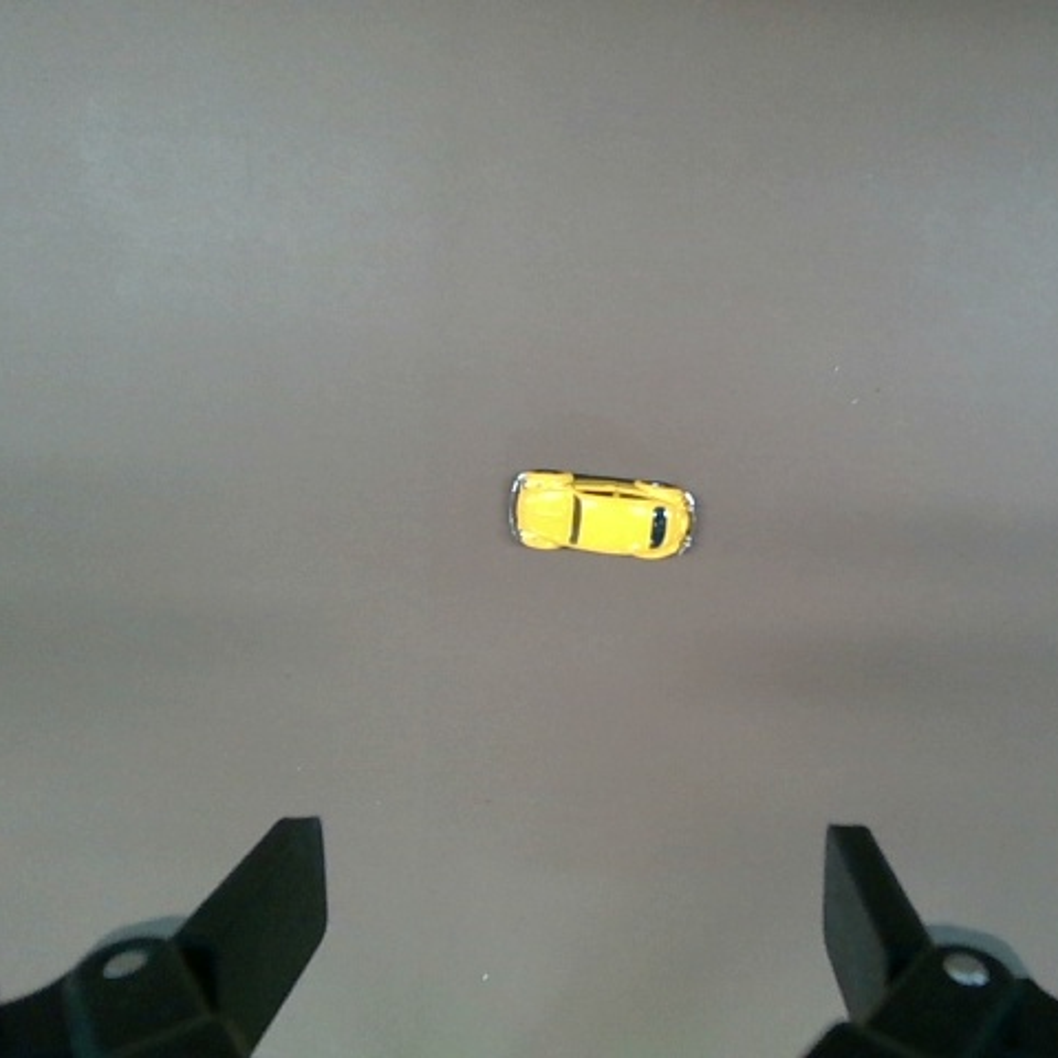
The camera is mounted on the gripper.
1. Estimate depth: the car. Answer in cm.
Looking through the camera, the car is about 50.4 cm away.
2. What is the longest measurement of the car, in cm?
A ruler laid along the car would read about 11.1 cm.
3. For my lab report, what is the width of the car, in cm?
The car is approximately 4.5 cm in width.
